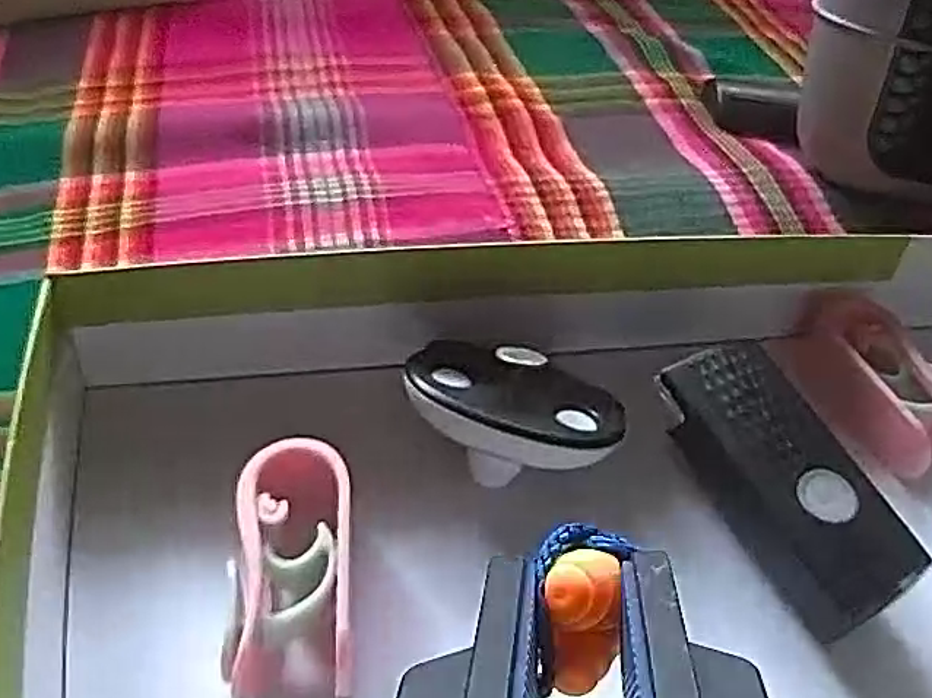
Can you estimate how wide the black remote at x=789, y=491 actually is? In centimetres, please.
Approximately 2.8 centimetres.
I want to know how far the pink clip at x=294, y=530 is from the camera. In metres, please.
Approximately 0.155 metres.
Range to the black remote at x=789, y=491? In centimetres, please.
Approximately 17.3 centimetres.
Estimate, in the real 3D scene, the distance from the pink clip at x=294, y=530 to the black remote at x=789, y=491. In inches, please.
Approximately 3.7 inches.
